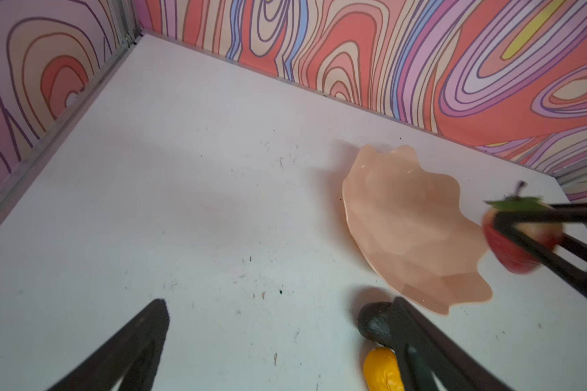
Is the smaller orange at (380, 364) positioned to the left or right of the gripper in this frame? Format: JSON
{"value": "right"}
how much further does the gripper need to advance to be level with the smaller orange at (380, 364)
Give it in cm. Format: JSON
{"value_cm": 8.6}
